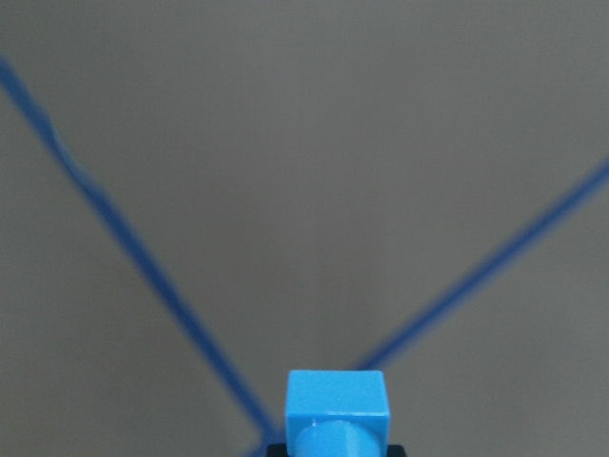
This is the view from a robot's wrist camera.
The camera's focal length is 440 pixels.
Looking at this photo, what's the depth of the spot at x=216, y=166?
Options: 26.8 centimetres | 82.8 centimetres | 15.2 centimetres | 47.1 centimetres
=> 26.8 centimetres
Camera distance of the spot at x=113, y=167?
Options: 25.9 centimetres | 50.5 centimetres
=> 25.9 centimetres
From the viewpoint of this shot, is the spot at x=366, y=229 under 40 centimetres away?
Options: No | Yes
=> Yes
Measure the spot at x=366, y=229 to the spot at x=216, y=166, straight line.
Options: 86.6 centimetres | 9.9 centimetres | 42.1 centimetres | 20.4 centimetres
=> 9.9 centimetres
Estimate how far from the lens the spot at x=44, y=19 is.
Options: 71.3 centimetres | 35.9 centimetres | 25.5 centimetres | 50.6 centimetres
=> 25.5 centimetres
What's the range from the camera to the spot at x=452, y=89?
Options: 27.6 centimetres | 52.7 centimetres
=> 27.6 centimetres
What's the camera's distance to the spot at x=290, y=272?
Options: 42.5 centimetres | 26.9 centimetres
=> 26.9 centimetres
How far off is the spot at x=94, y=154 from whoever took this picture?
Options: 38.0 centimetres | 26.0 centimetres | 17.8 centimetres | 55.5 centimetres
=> 26.0 centimetres
